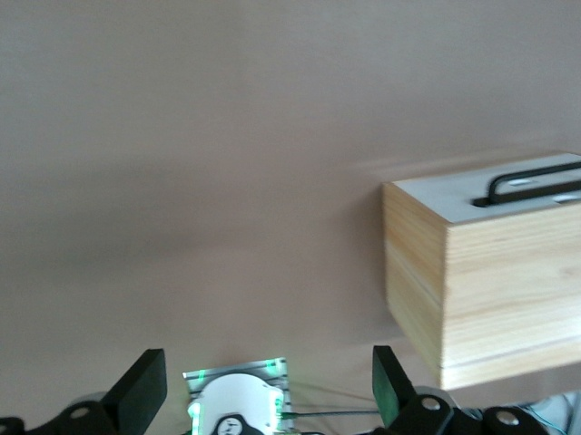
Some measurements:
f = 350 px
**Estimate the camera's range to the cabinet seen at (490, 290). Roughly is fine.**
45 centimetres

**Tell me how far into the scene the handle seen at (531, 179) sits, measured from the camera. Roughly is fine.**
50 centimetres

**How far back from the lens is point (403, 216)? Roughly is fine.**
54 centimetres

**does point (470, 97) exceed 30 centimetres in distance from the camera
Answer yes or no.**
Yes

